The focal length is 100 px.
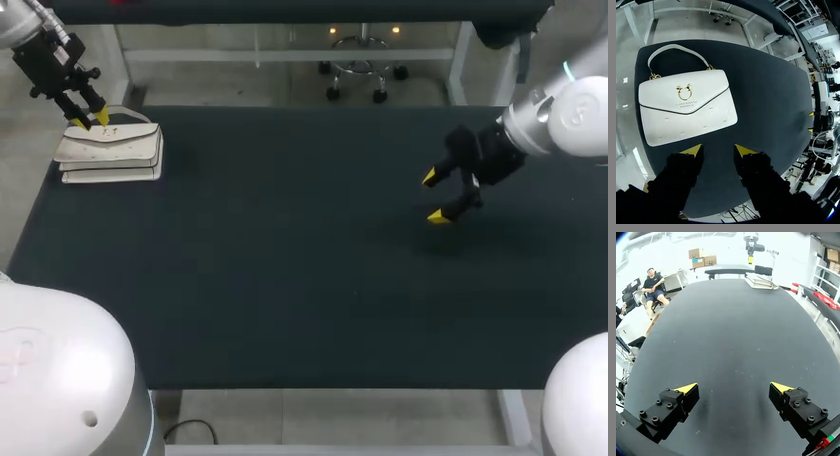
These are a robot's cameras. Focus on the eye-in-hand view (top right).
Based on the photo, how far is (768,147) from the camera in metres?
0.371

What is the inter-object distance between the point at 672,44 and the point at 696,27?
1.260 m

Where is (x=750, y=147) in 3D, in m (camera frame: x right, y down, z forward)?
(0.081, 0.124, 0.324)

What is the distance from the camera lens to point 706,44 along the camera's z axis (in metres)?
0.248

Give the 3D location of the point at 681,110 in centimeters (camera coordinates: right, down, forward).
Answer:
(-8.3, -0.4, 16.1)

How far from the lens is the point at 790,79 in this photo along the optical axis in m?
0.464

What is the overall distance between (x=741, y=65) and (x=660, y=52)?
0.258m

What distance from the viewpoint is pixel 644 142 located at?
176 millimetres

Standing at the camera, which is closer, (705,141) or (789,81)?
(705,141)

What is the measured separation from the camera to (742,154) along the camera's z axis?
0.293 feet

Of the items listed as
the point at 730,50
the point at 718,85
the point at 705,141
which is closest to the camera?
the point at 718,85

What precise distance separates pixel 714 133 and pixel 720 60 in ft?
0.713

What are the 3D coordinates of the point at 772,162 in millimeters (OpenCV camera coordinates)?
(216, 239, 394)

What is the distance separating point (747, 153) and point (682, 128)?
13.1cm

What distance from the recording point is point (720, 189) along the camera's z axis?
0.276m

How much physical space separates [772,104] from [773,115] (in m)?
0.047

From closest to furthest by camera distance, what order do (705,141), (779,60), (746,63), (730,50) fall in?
1. (705,141)
2. (730,50)
3. (746,63)
4. (779,60)

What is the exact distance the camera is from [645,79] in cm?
17.5

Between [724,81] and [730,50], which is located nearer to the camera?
[724,81]

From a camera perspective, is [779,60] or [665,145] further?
[779,60]

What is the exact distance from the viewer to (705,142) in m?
0.253

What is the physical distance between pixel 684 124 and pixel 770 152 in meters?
0.372

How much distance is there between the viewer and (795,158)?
0.544m
